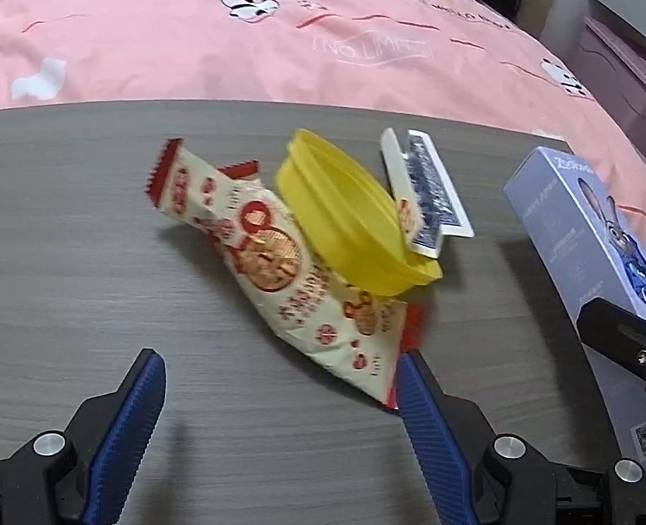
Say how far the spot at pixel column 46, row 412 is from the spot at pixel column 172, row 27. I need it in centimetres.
The spot at pixel column 46, row 412 and the spot at pixel column 172, row 27 are 43.5 centimeters apart.
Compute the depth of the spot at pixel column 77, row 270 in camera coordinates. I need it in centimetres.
The depth of the spot at pixel column 77, row 270 is 15.6 centimeters.
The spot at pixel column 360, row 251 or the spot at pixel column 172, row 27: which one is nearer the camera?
Measured from the camera, the closer of the spot at pixel column 360, row 251 and the spot at pixel column 172, row 27 is the spot at pixel column 360, row 251.
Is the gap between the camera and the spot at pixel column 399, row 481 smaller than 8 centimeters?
nope
